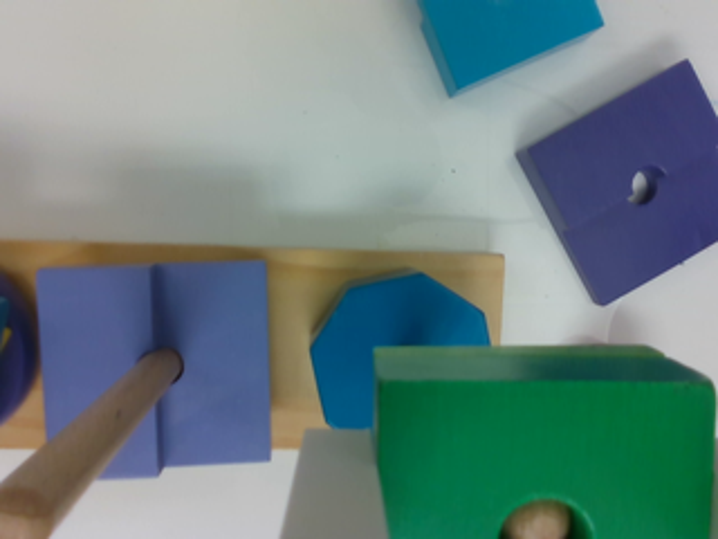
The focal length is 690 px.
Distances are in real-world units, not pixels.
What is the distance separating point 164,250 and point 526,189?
16.3cm

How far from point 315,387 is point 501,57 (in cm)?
16.1

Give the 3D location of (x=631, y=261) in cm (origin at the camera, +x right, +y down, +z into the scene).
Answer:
(12.3, -0.3, 31.3)

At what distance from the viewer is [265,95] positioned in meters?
0.30

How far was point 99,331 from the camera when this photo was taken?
0.25 meters

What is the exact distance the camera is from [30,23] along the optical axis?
0.967ft

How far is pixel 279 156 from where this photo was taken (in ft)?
1.01

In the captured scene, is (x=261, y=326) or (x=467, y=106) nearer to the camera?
(x=261, y=326)

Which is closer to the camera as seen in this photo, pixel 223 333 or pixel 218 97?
pixel 223 333

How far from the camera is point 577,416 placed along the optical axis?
0.10 metres

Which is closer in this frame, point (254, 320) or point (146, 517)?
point (254, 320)

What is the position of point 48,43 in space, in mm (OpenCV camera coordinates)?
(-133, -96, 296)

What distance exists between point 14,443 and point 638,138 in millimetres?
293

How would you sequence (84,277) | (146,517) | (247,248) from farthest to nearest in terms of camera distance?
1. (146,517)
2. (247,248)
3. (84,277)

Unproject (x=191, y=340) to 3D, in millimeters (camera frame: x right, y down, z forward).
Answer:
(-63, 27, 258)

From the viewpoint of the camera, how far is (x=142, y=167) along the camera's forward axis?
30.3 cm

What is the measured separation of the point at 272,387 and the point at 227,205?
8.3 centimetres

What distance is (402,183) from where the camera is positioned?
312mm

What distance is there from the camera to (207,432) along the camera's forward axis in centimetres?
26.0

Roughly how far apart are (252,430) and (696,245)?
21.3cm

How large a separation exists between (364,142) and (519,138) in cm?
7.1

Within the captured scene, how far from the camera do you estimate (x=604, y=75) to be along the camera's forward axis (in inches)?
12.42

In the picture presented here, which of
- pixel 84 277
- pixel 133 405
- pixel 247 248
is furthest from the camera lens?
pixel 247 248
